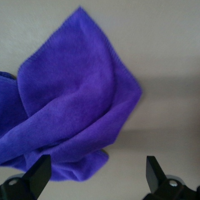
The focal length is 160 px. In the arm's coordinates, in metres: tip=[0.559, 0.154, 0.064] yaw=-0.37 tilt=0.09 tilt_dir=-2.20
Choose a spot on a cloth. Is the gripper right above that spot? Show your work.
Cloth: pixel (67, 112)
Going straight down, the gripper lands at: (103, 137)
Gap right in the image ≈ -0.042 m
Gap up in the image ≈ 0.037 m
Image right, in the arm's axes = (cos(yaw), sin(yaw)) = (cos(-0.37), sin(-0.37)) = (0.932, -0.362)
Image up, in the arm's axes = (-sin(yaw), cos(yaw)) = (0.362, 0.932)
Move = gap right × image right + gap up × image up = -0.042 × (0.932, -0.362) + 0.037 × (0.362, 0.932) = (-0.026, 0.050) m
Goal = tip + move = (0.559, 0.154) + (-0.026, 0.050) = (0.533, 0.204) m
Distance to move = √((-0.026)² + 0.050²) = 0.056 m
Lined up (within 0.02 m)? 0.056 ≥ 0.02, so no
